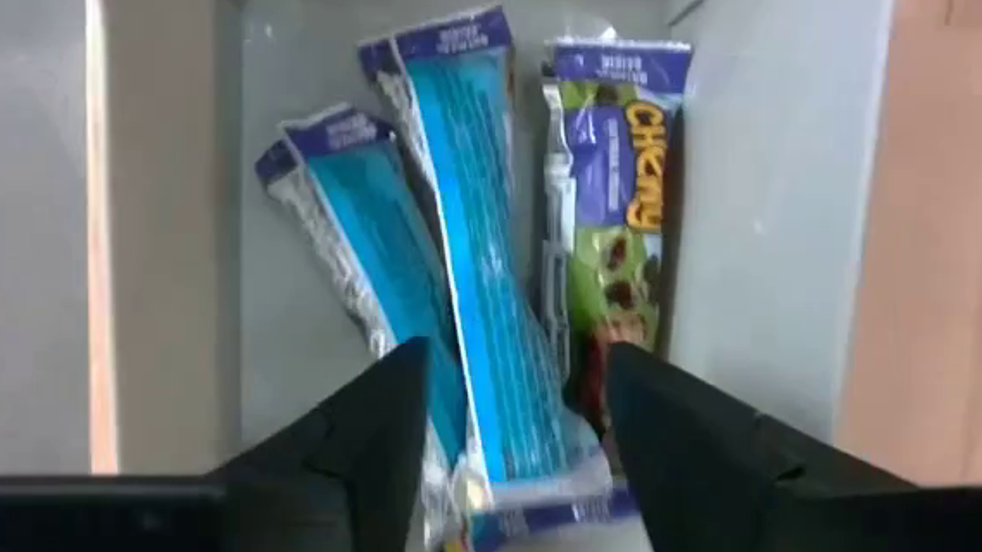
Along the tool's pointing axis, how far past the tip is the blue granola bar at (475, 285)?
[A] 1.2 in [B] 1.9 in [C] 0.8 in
[C]
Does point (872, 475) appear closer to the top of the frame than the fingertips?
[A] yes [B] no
[B]
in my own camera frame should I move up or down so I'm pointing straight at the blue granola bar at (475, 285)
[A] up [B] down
[A]
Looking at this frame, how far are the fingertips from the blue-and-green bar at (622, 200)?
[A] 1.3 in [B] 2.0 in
[B]
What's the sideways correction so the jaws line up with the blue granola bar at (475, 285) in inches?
left by 0.4 in
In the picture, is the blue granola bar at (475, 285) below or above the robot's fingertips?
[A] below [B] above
[B]
